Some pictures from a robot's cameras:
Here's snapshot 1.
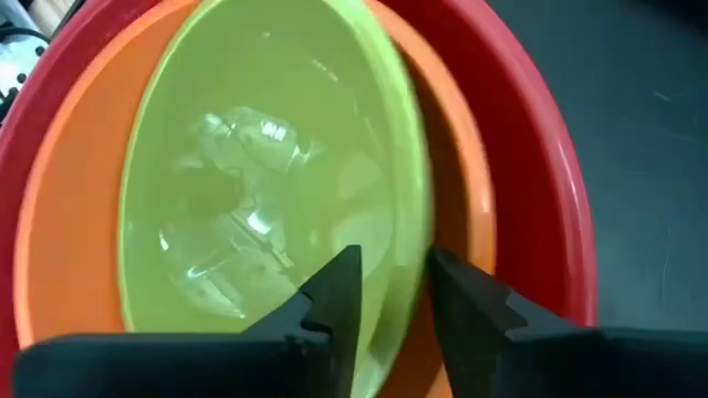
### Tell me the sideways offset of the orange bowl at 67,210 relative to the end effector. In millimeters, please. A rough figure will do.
left: 159 millimetres

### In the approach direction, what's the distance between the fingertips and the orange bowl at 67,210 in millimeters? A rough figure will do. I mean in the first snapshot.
73 millimetres

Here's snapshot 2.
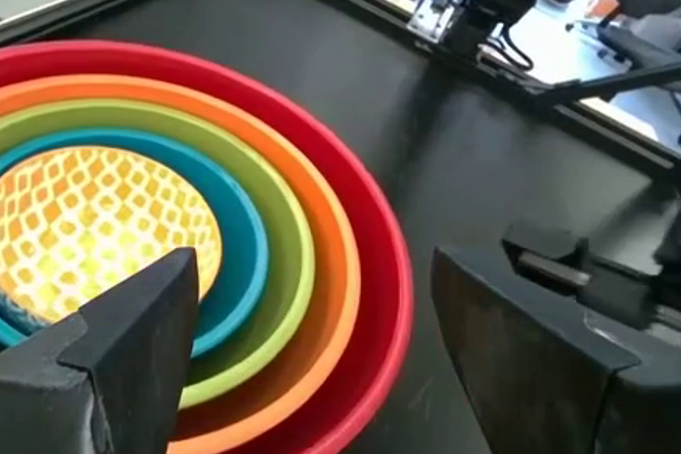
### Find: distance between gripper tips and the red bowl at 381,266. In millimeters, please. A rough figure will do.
169 millimetres

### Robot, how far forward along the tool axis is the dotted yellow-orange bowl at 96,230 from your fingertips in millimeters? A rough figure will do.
142 millimetres

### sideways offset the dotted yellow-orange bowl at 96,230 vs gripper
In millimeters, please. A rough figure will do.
left: 101 millimetres

